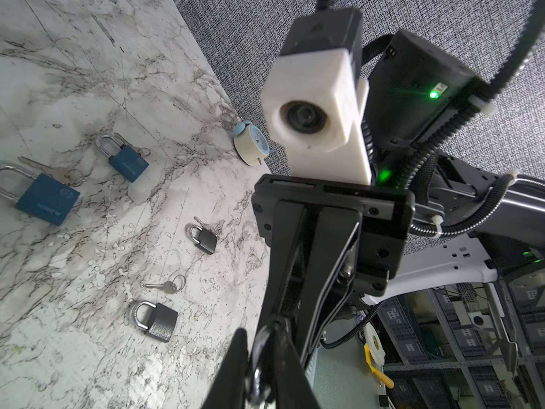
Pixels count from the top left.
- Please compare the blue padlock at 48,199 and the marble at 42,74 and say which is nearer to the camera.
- the blue padlock
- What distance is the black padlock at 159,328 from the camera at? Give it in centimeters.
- 25 cm
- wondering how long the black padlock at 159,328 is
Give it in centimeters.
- 5 cm
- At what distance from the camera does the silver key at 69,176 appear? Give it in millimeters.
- 243 mm
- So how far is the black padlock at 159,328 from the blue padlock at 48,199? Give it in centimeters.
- 16 cm
